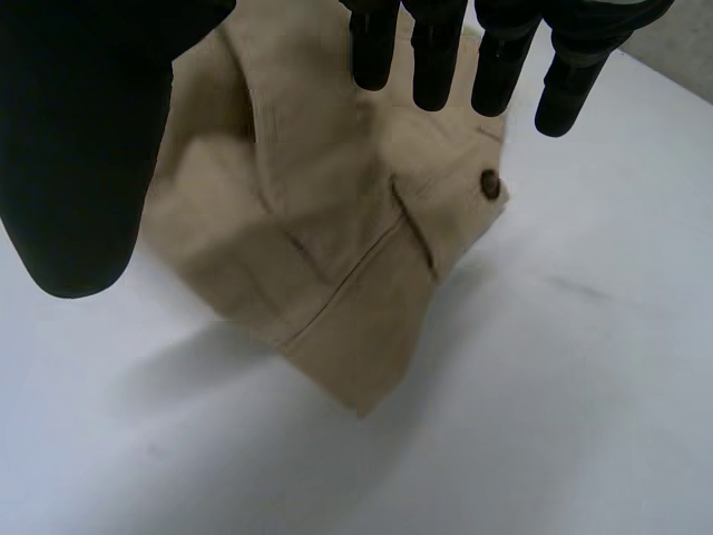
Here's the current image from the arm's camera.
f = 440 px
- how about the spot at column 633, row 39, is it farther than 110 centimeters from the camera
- no
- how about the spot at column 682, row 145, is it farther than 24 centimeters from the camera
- yes
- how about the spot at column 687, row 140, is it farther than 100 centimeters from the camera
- no
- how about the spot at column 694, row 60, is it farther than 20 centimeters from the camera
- yes
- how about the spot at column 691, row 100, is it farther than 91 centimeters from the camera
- no
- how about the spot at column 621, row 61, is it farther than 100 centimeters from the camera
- no
